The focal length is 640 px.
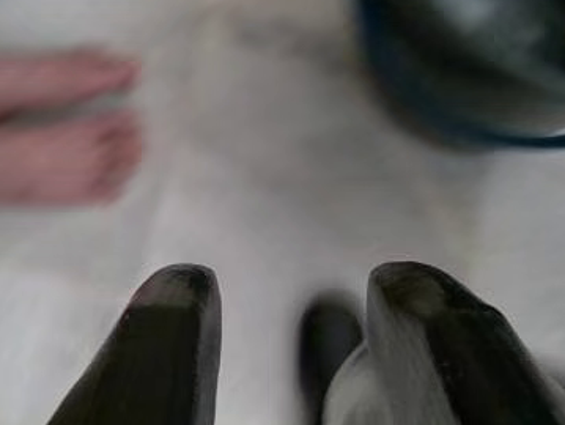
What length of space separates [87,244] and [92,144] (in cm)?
10.4

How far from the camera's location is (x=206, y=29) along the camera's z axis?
70.3 centimetres

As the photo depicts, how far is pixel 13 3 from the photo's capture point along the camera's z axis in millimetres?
716

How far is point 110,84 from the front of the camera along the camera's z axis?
2.161ft

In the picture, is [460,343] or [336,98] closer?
[460,343]

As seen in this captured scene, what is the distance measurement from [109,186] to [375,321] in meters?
0.594

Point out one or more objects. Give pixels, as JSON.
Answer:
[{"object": "bin", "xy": [542, 2]}]

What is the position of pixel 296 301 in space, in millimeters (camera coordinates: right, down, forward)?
(14, 91, 662)

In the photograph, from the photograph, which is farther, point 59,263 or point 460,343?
point 59,263

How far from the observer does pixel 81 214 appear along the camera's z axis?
66.6 cm

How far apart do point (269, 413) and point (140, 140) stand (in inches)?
12.02

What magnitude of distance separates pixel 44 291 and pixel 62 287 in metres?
0.019

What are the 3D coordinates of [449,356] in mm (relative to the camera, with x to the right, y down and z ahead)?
(18, 15, 69)

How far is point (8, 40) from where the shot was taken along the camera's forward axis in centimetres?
70.9

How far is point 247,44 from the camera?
2.306 feet

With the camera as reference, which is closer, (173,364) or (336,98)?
(173,364)

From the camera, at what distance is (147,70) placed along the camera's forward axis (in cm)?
69.1

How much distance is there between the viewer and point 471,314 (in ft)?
0.247
